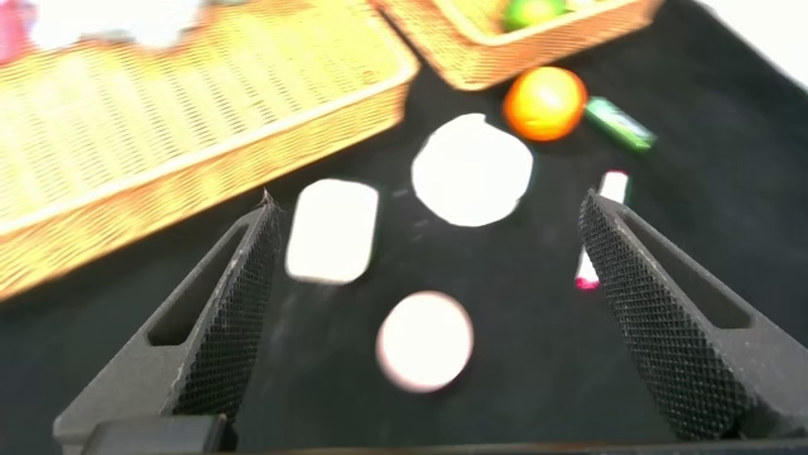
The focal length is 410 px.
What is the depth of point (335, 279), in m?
0.325
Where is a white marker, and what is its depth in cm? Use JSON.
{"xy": [615, 178], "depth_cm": 44.1}
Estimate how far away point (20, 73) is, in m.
0.356
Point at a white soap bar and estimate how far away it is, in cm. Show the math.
Location: (330, 248)
Endpoints: (292, 225), (373, 238)
Span in pixels = √((373 − 292)² + (238 − 225)²) = 82 px
Physical span ≈ 6.7 cm
Depth = focal length × physical span / span in pixels = 410 × 6.7 / 82 = 33.5 cm
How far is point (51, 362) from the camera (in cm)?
27.2
